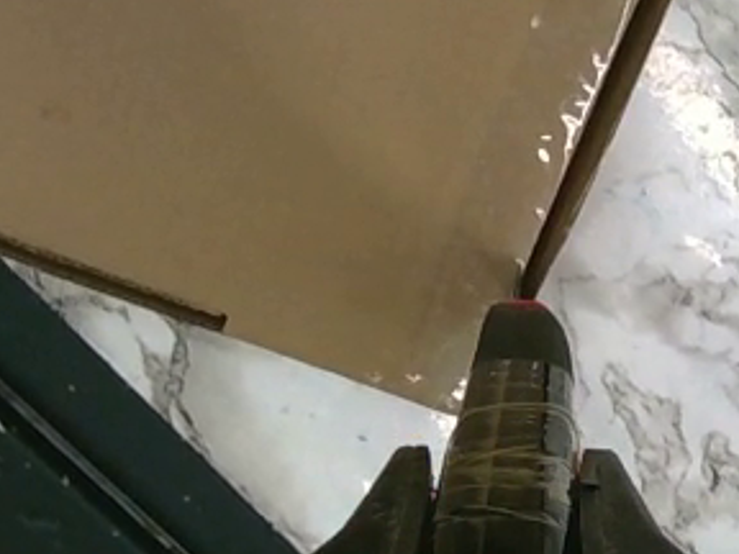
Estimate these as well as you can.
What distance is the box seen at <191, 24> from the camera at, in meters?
Its depth is about 0.231 m.

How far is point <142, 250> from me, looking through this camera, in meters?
Approximately 0.243 m.

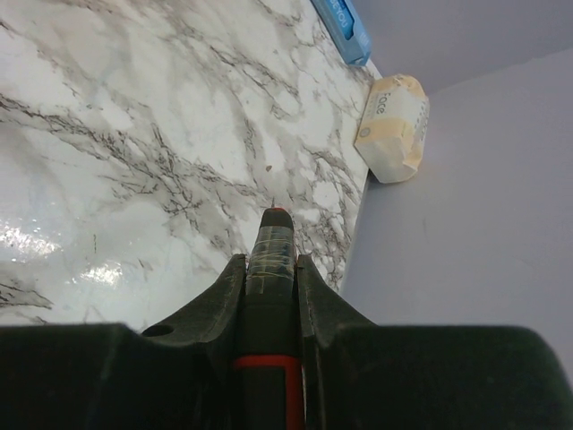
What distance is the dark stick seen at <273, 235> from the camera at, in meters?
Its depth is about 0.147 m.

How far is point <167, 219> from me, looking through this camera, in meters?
Approximately 0.292 m.

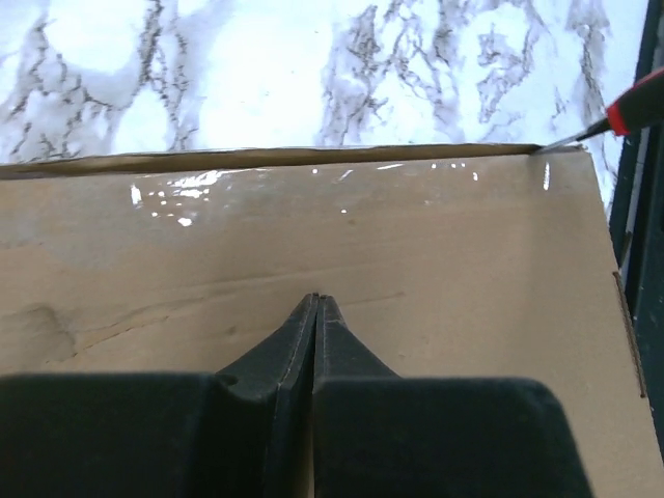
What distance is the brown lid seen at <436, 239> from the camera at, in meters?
Its depth is about 0.169 m.

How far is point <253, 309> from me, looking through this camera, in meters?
Approximately 0.146 m.

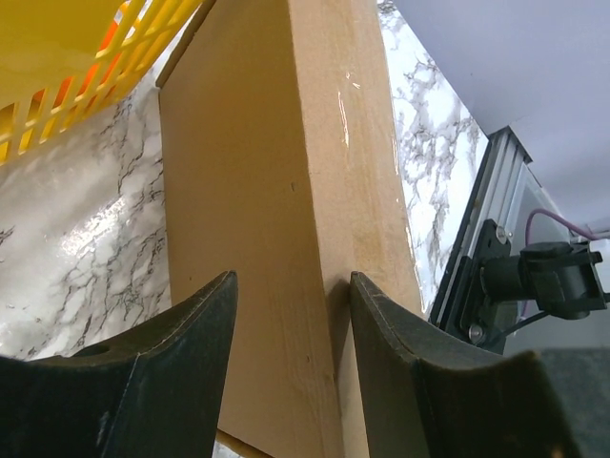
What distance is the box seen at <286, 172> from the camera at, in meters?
Its depth is about 0.158 m.

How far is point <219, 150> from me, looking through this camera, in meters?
Approximately 0.211 m.

